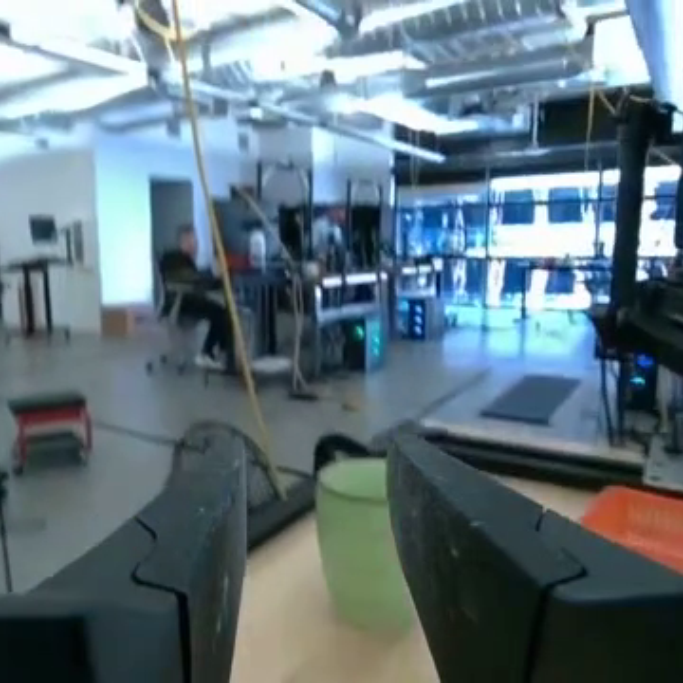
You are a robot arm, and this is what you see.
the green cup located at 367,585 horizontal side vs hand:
right
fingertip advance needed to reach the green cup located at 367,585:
25 cm
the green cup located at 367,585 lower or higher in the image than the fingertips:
lower
